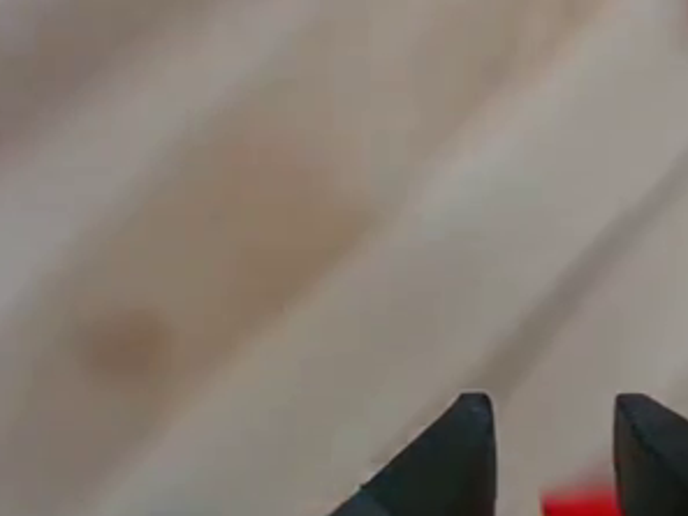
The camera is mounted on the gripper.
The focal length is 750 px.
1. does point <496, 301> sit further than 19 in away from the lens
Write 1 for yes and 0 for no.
0
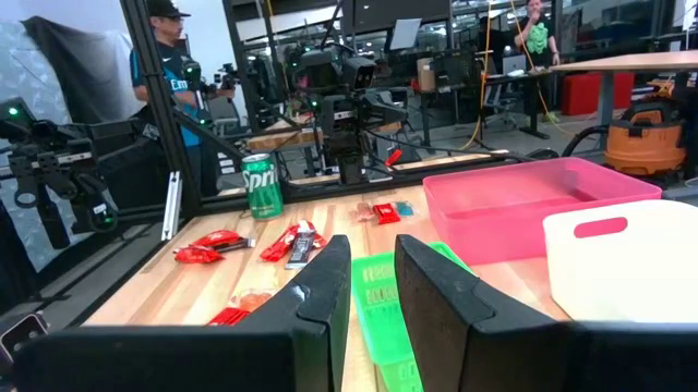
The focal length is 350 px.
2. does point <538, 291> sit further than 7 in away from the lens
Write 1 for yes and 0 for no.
1
